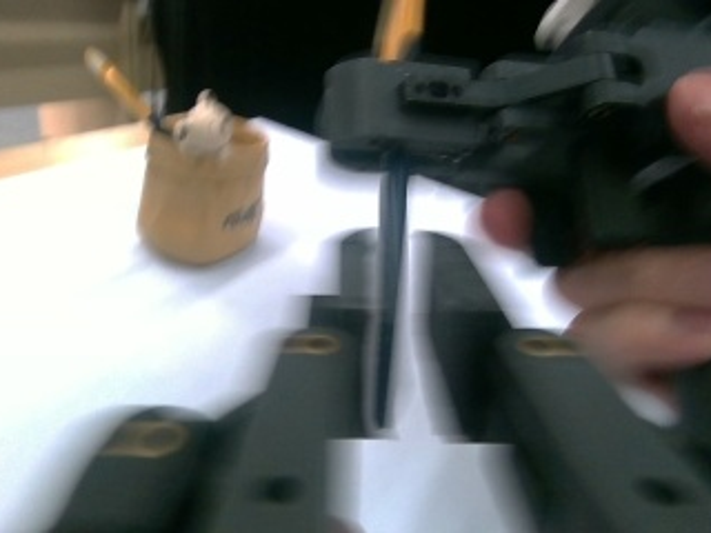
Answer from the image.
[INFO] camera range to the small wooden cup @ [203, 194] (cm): 28.8
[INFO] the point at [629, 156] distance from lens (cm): 13.0
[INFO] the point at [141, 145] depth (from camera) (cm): 50.9
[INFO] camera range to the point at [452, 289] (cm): 8.6
